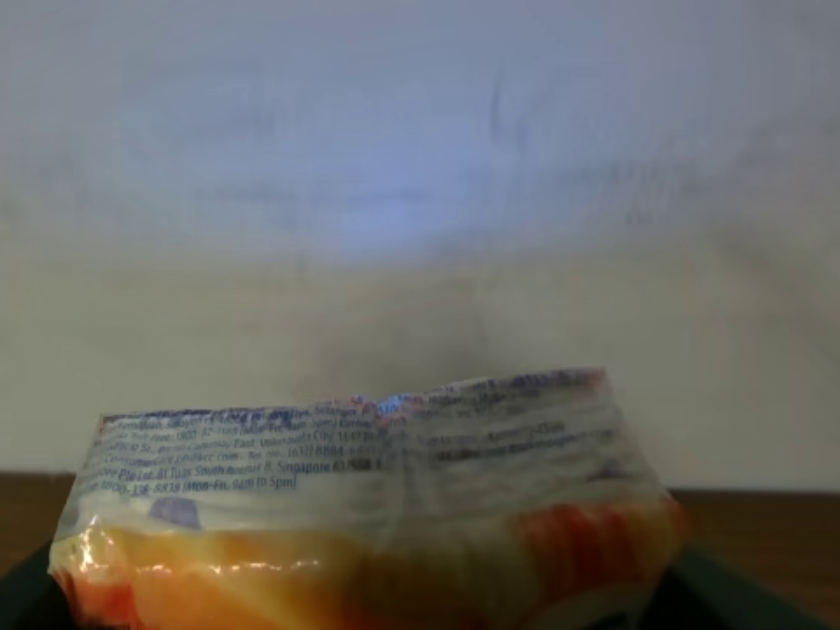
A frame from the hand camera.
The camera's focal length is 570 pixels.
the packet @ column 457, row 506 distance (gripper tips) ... 1.5 in
